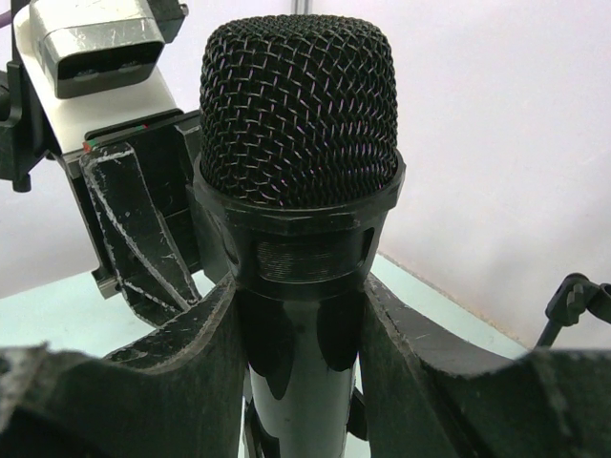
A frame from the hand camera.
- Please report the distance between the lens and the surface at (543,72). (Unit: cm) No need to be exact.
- The surface at (543,72) sits about 53 centimetres away.
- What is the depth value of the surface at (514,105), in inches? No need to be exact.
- 23 inches from the camera.
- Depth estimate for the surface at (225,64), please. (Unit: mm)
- Around 81 millimetres.
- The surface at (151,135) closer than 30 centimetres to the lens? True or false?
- true
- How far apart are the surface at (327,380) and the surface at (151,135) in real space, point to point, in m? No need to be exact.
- About 0.14 metres apart.
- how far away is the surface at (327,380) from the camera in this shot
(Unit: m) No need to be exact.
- Roughly 0.12 metres from the viewpoint.
